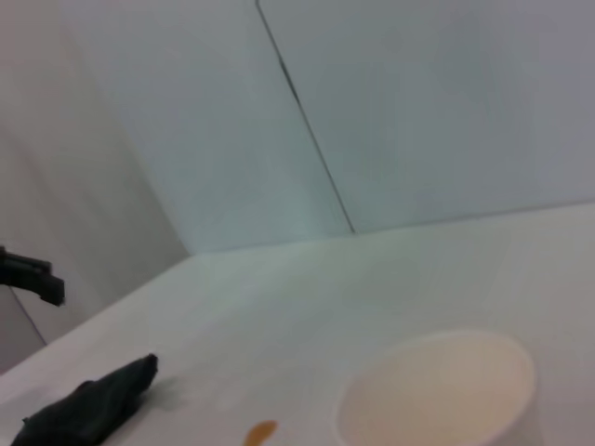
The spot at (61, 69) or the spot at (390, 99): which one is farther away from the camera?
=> the spot at (61, 69)
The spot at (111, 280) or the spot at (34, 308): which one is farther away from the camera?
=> the spot at (34, 308)
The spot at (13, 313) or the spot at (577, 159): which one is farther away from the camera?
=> the spot at (13, 313)
